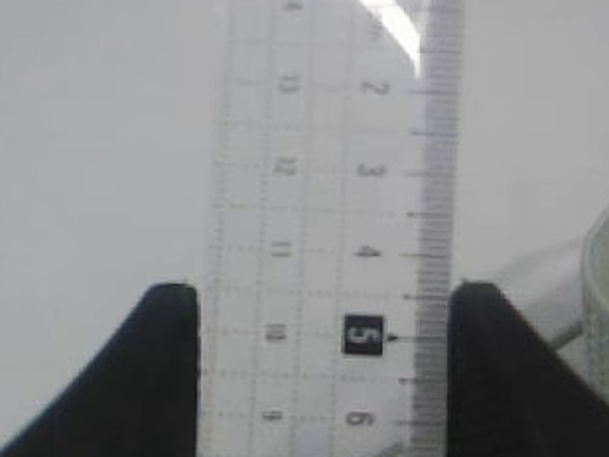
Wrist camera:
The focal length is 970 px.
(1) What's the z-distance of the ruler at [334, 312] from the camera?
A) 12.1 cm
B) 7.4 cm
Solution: A
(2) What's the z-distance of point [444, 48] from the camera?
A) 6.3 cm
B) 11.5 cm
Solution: B
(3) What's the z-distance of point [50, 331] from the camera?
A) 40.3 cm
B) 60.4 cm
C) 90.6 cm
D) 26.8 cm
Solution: A
